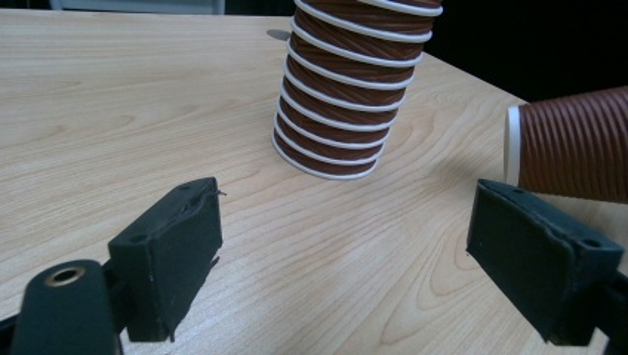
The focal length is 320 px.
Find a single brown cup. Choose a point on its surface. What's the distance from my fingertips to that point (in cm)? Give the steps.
Where the fingertips would meet: pixel (341, 199), depth ≈ 11.4 cm
Single brown cup: pixel (569, 148), depth ≈ 19.6 cm
Forward = object depth - fingertip depth = 19.6 - 11.4 = 8.2 cm
Right of the fingertips ≈ 14.8 cm
Down from the fingertips ≈ -2.6 cm
Total distance = √(forward² + right² + down²) = √(8.2² + 14.8² + (-2.6)²) = 17.1 cm
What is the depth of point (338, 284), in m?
0.167
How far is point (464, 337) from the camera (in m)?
0.159
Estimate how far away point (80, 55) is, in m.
0.286
